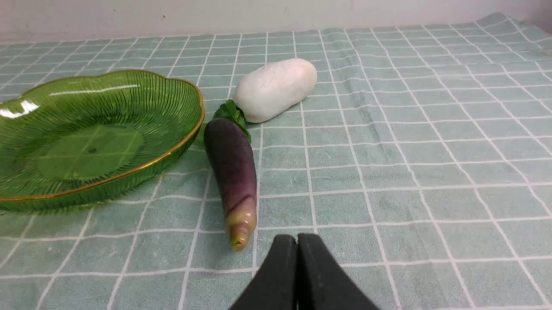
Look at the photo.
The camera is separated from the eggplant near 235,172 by 32.7 cm.
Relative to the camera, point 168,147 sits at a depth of 41.6 cm.
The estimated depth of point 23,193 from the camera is 35.6 cm.
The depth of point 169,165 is 39.3 cm.
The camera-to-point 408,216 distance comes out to 32.3 cm.
